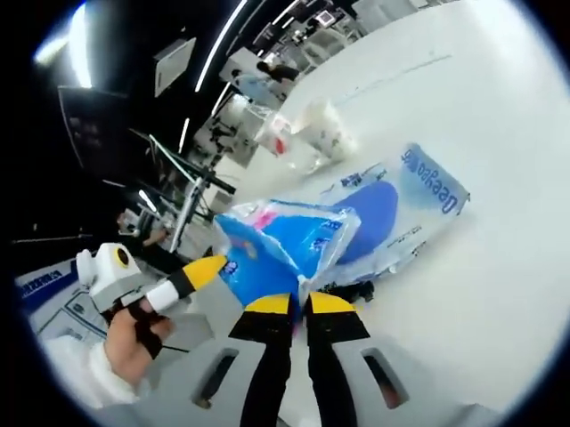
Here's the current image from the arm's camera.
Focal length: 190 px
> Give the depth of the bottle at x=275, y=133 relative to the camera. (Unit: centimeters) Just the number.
26.5
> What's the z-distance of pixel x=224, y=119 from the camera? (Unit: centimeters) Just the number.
421.1
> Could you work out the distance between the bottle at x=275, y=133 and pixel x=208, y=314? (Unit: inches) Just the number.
17.7
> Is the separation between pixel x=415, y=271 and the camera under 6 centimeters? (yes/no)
No.
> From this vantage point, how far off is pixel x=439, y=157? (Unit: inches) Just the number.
5.9
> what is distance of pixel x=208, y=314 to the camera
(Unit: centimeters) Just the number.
39.3
